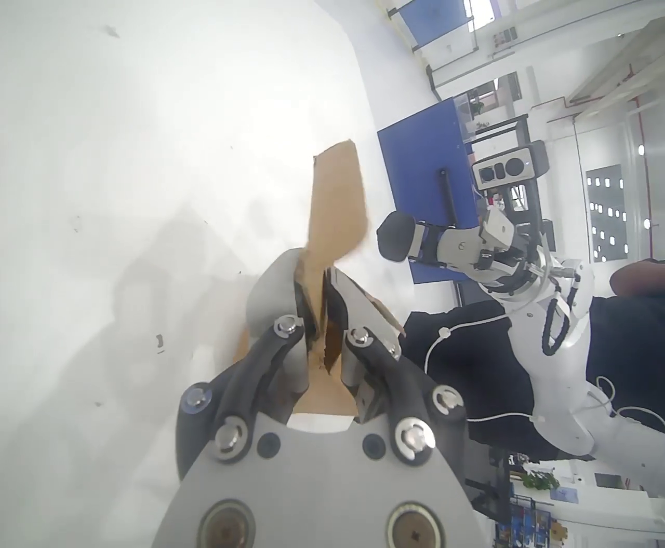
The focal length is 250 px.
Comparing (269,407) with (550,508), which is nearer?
(269,407)

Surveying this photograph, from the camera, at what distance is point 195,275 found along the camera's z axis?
0.176 m

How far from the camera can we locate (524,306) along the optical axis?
0.996ft

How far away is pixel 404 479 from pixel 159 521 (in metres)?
0.176

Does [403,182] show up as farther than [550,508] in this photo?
No

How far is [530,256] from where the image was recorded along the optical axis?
26.7cm

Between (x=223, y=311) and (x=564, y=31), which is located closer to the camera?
(x=223, y=311)

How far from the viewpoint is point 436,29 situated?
12.114 ft

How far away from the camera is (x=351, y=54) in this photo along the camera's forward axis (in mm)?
467

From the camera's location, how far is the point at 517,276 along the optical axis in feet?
0.866

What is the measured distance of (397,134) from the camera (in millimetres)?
562

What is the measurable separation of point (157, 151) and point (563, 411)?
634 mm

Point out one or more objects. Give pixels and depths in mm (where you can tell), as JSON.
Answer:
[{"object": "blue panel", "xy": [416, 152], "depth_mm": 551}, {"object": "white table", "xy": [155, 129], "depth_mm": 166}, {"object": "carton", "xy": [336, 206]}]

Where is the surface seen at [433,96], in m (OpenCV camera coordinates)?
(2.337, -3.750, 5.063)

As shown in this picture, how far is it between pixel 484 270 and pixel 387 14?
16.374 ft

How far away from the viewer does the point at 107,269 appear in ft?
0.446

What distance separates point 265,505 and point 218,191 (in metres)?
0.205

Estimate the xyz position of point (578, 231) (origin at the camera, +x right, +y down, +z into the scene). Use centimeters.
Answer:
(559.0, -92.4, 506.9)
